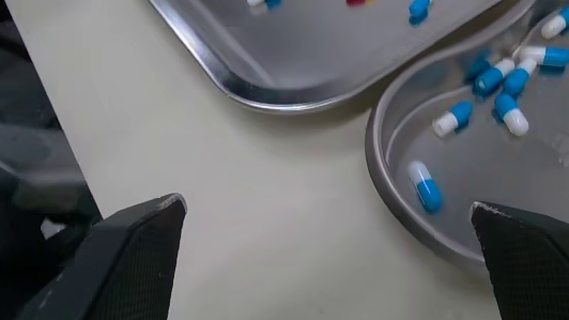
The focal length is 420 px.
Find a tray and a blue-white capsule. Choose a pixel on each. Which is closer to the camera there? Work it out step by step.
Tray: at (308, 55), depth ≈ 22.2 cm
Blue-white capsule: at (427, 188), depth ≈ 16.3 cm
Compare the depths: 16.3 < 22.2
Closer to the camera: blue-white capsule
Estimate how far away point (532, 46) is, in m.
0.195
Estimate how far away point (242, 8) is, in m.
0.251
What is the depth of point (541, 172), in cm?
16.6
